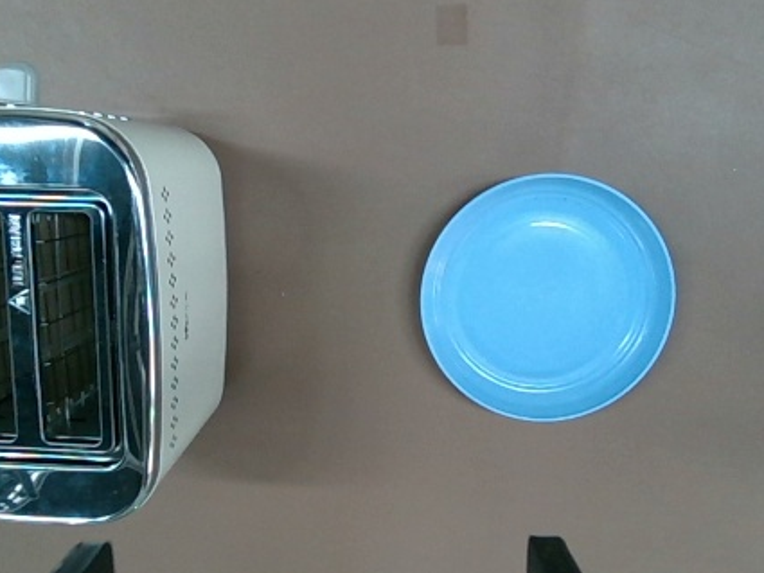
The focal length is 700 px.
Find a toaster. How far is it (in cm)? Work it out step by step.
Position in the image: (60, 234)
Opposite edges: (58, 110), (58, 521)
Span in the image = 521 − 110 = 411 px
Actual span ≈ 24.5 cm
Distance from the camera = focal length × actual span ÷ span in the image = 700 × 24.5 ÷ 411 = 41.7 cm
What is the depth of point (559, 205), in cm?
54.2
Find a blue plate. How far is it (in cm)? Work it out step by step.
Position in the image: (550, 282)
Opposite edges: (421, 298), (675, 298)
Span in the image = 675 − 421 = 254 px
Actual span ≈ 19.9 cm
Distance from the camera = focal length × actual span ÷ span in the image = 700 × 19.9 ÷ 254 = 54.8 cm
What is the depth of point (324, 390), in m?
0.591
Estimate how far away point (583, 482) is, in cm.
59.6
